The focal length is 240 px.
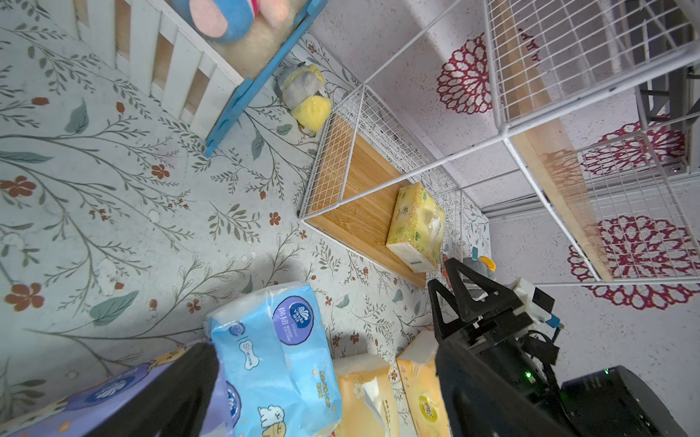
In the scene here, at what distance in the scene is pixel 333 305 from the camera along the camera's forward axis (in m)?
0.338

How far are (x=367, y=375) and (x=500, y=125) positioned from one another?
0.276 meters

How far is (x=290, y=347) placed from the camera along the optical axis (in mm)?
245

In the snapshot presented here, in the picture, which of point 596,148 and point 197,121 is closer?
point 197,121

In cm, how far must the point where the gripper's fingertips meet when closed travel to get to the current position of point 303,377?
17.7

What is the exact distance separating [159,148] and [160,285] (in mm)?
125

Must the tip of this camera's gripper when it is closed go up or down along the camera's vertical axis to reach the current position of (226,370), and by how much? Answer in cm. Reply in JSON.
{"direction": "down", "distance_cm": 6.9}

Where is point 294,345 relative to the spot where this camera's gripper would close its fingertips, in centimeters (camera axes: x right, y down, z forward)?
(-3.9, 7.1, 15.2)

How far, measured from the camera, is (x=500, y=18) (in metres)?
0.203

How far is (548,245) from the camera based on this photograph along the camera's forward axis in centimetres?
72.0

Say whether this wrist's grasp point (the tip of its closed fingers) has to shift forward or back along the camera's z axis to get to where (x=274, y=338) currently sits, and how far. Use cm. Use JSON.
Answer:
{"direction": "forward", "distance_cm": 14.1}

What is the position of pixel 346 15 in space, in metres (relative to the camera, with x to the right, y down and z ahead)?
(0.026, -0.338, 0.439)

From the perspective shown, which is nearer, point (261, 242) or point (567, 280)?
point (261, 242)

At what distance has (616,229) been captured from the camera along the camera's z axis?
0.623m

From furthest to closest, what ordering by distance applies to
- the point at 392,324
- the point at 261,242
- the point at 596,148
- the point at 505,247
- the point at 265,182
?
1. the point at 505,247
2. the point at 596,148
3. the point at 392,324
4. the point at 265,182
5. the point at 261,242

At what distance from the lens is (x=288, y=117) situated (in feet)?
1.175

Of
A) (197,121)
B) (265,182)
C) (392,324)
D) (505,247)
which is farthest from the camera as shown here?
(505,247)

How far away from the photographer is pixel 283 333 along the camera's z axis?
0.247 m

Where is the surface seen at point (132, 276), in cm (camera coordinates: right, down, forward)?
(-17.2, 4.9, 21.1)

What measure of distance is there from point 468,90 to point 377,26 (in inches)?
8.94

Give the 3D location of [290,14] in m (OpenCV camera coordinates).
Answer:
(-0.045, -0.203, 0.263)

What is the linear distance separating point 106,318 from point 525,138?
1.082ft

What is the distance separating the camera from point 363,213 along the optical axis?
396mm

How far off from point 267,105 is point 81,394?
32.1 cm

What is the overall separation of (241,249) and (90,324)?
128 millimetres

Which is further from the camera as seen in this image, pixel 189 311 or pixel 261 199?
pixel 261 199

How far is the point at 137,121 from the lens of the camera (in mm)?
236
